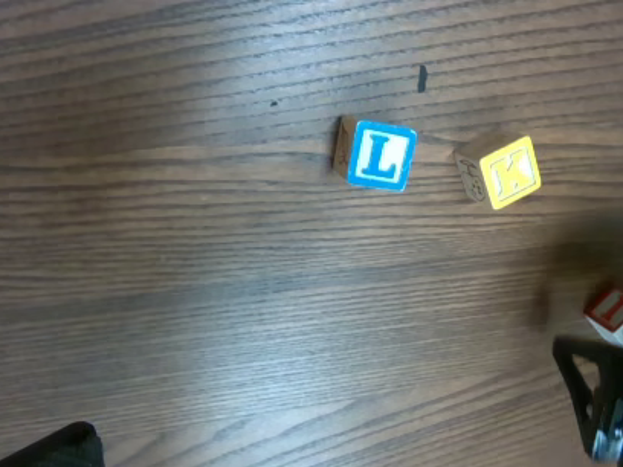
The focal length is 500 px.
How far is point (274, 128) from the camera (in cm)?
24.7
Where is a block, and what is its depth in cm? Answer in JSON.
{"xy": [376, 145], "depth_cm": 23.2}
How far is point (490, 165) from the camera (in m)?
0.250
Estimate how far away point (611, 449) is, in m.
0.266
